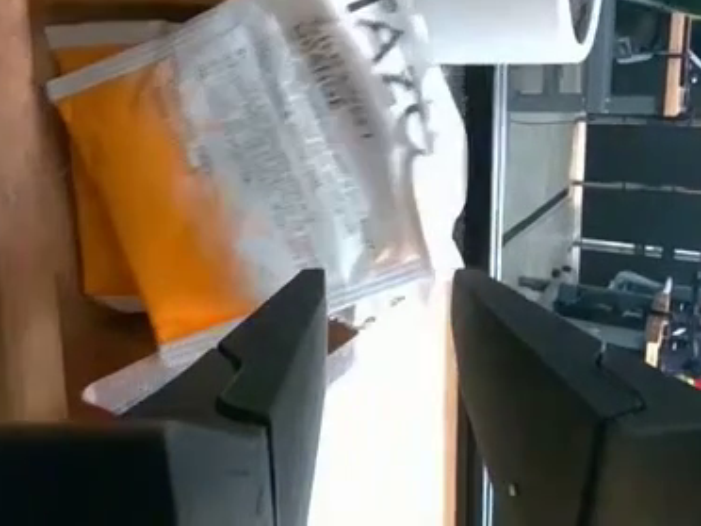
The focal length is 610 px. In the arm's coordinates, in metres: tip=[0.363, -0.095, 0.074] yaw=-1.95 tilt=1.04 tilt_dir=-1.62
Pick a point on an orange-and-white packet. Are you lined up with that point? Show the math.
Orange-and-white packet: at (236, 147)
Spot straight below the gripper: (263, 272)
Offset right in the picture ≈ -0.007 m
Offset up in the picture ≈ 0.025 m
Picture right, in the arm's axes = (cos(yaw), sin(yaw)) = (cos(-1.95), sin(-1.95)) = (-0.370, -0.929)
Picture up, in the arm's axes = (-sin(yaw), cos(yaw)) = (0.929, -0.370)
Move = offset right * picture right + offset up * picture up = -0.007 * (-0.370, -0.929) + 0.025 * (0.929, -0.370) = (0.026, -0.003) m
Goal = tip + move = (0.363, -0.095) + (0.026, -0.003) = (0.389, -0.098) m
Distance to move = sqrt(0.026^2 + (-0.003)^2) = 0.026 m
Lined up (within 0.02 m)? 0.026 >= 0.02, so no
